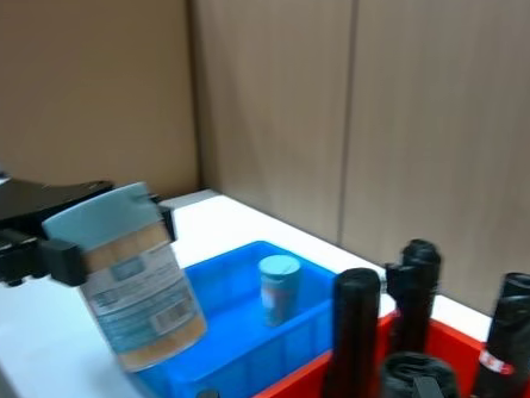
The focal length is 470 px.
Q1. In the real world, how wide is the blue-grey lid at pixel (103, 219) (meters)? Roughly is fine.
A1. roughly 0.02 meters

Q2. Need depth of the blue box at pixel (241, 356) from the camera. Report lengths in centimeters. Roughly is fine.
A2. The camera is 43 centimeters from the blue box at pixel (241, 356).

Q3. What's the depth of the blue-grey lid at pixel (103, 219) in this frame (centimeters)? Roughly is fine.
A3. 20 centimeters, roughly.

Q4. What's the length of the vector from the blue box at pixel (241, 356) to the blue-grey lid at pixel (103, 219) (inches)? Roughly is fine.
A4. approx 10 inches

